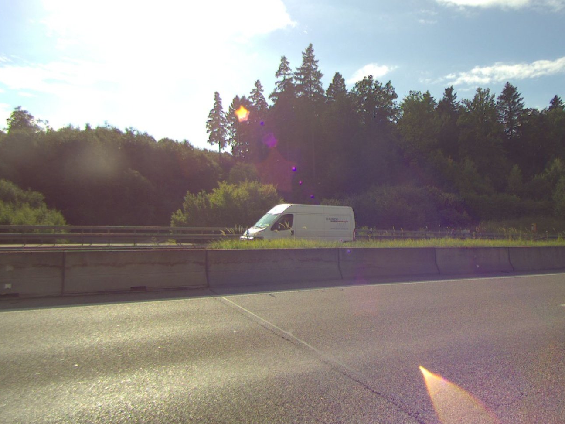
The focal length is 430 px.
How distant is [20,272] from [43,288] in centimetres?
51

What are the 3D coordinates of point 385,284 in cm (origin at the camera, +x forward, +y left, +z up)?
(1031, -254, -170)

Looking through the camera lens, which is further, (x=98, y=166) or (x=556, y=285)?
(x=98, y=166)

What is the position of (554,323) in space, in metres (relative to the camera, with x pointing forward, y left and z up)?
(6.19, -4.22, -1.65)

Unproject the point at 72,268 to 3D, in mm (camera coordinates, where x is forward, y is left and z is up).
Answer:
(8925, 4081, -1066)

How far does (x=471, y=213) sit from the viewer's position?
2293 inches

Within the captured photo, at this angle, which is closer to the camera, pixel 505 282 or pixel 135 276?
pixel 135 276

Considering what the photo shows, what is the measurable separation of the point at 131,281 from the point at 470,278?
8.72m

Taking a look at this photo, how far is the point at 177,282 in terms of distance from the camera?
956cm

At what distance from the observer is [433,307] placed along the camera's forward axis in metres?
7.48

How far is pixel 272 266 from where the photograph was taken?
10633 mm

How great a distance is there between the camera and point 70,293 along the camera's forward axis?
8.72 meters

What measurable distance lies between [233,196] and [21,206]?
140 ft

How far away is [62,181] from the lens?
83.2 metres

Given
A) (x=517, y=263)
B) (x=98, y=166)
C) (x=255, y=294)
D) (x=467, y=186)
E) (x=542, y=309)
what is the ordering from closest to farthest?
(x=542, y=309)
(x=255, y=294)
(x=517, y=263)
(x=467, y=186)
(x=98, y=166)

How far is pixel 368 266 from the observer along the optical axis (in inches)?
462

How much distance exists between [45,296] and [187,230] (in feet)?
76.0

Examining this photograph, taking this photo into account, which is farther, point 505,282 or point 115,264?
point 505,282

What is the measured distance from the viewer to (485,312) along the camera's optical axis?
699 centimetres

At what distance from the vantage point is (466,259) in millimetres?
13429

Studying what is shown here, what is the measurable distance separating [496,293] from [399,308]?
299cm

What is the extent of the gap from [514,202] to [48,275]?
66565mm

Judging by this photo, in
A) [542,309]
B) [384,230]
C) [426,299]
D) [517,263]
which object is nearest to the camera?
[542,309]
